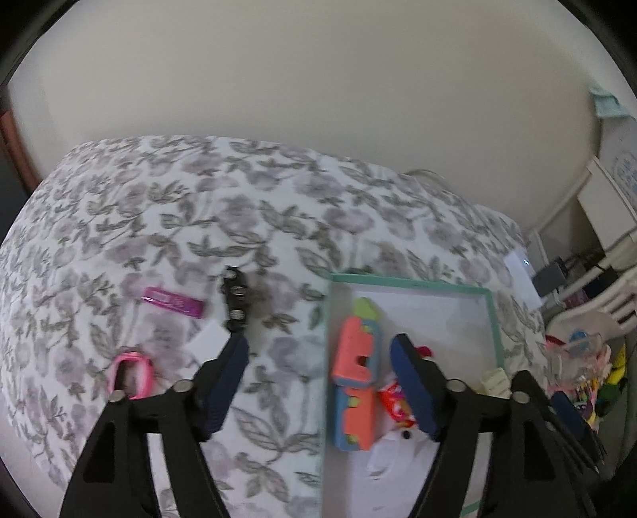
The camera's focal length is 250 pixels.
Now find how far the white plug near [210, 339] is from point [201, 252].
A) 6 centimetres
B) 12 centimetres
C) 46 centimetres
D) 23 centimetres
B) 12 centimetres
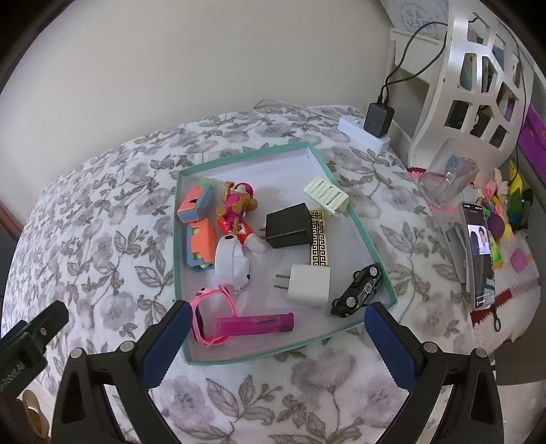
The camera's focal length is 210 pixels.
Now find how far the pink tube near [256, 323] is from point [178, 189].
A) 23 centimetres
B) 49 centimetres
A) 23 centimetres
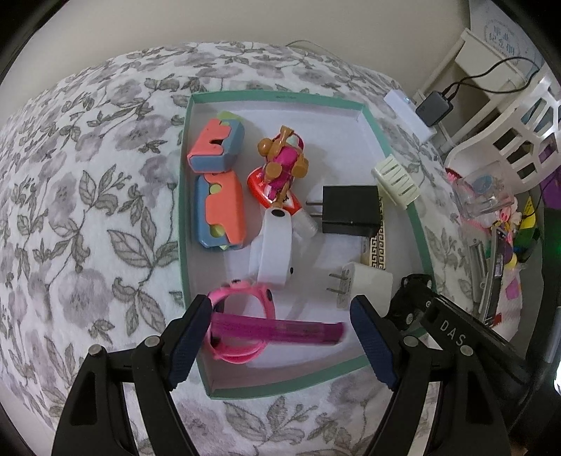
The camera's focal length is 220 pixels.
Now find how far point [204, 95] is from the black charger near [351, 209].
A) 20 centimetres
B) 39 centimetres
A) 20 centimetres
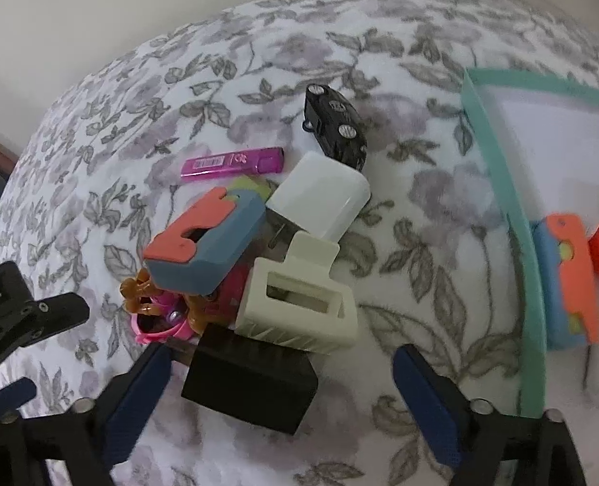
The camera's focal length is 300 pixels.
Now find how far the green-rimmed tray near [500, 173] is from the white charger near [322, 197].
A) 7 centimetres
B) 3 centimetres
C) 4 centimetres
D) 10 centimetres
D) 10 centimetres
